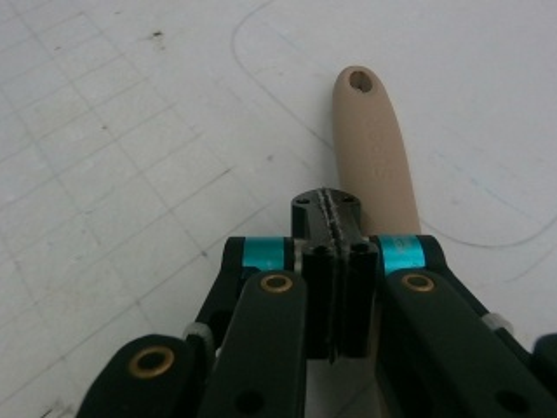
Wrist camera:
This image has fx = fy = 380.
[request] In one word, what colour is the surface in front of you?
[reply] White
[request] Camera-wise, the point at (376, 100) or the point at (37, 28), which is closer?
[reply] point at (376, 100)
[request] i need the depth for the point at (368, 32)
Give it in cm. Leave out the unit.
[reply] 15.8
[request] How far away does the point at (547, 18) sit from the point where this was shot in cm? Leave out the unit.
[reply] 15.6
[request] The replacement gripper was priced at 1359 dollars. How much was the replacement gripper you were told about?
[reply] The replacement gripper was priced at 1359 dollars.
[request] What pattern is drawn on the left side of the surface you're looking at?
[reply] A grid of thin lines
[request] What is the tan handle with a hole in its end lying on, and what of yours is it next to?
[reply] It's lying on the white surface, next to my black gripper fingers.
